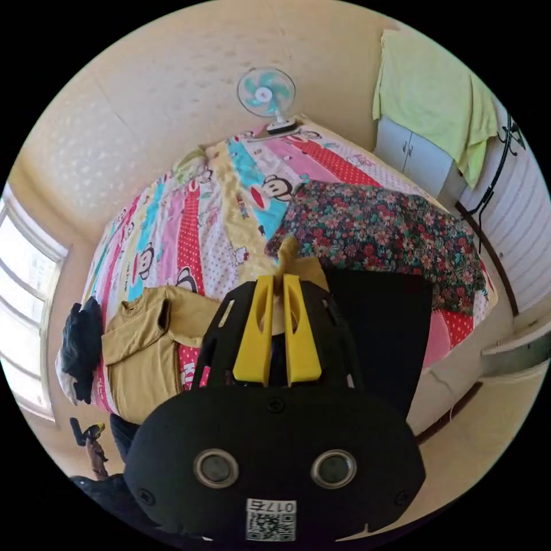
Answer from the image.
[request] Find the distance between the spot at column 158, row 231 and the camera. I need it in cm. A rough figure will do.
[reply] approx. 63 centimetres
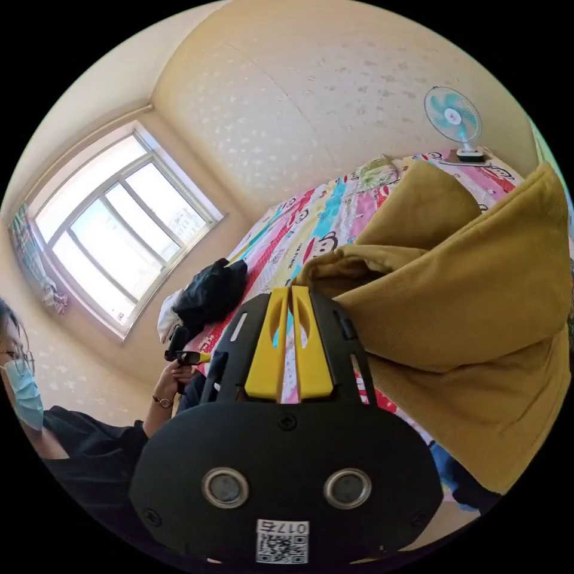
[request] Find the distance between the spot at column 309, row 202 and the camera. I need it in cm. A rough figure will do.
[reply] approx. 112 centimetres
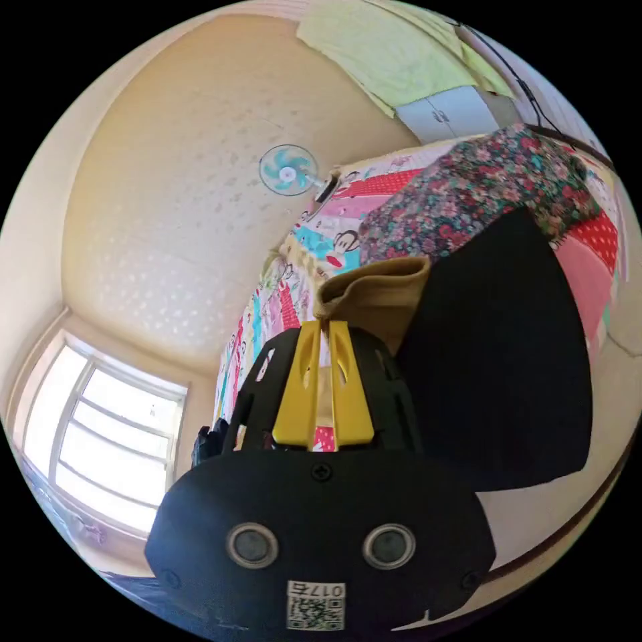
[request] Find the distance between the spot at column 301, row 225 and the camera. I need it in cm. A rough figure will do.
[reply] approx. 119 centimetres
